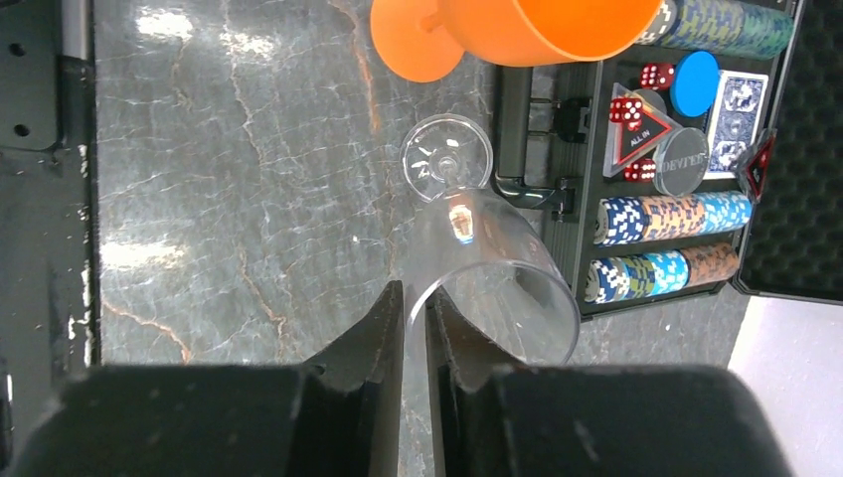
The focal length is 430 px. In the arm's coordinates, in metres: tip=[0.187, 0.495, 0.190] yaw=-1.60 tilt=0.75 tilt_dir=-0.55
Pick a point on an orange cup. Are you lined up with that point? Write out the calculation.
Orange cup: pixel (513, 32)
Spot straight below the gripper: (312, 207)
Error right in the picture ~ 0.049 m
Error up in the picture ~ 0.089 m
Picture right, in the arm's axes = (cos(yaw), sin(yaw)) = (cos(-1.60), sin(-1.60)) = (-0.029, -1.000)
Picture up, in the arm's axes = (-sin(yaw), cos(yaw)) = (1.000, -0.029)
Move = error right * picture right + error up * picture up = 0.049 * (-0.029, -1.000) + 0.089 * (1.000, -0.029) = (0.088, -0.052) m
New position = tip + move = (0.187, 0.495) + (0.088, -0.052) = (0.275, 0.443) m
Distance to move = sqrt(0.088**2 + (-0.052)**2) = 0.102 m
Lined up (within 0.02 m)? 0.102 >= 0.02, so no
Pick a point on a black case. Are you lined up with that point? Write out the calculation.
Black case: pixel (569, 199)
Spot straight below the gripper: (312, 207)
Error right in the picture ~ 0.187 m
Error up in the picture ~ 0.000 m
Picture right, in the arm's axes = (cos(yaw), sin(yaw)) = (cos(-1.60), sin(-1.60)) = (-0.029, -1.000)
Picture up, in the arm's axes = (-sin(yaw), cos(yaw)) = (1.000, -0.029)
Move = error right * picture right + error up * picture up = 0.187 * (-0.029, -1.000) + 0.000 * (1.000, -0.029) = (-0.005, -0.187) m
New position = tip + move = (0.187, 0.495) + (-0.005, -0.187) = (0.182, 0.308) m
Distance to move = sqrt((-0.005)**2 + (-0.187)**2) = 0.187 m
Lined up (within 0.02 m)? 0.187 >= 0.02, so no
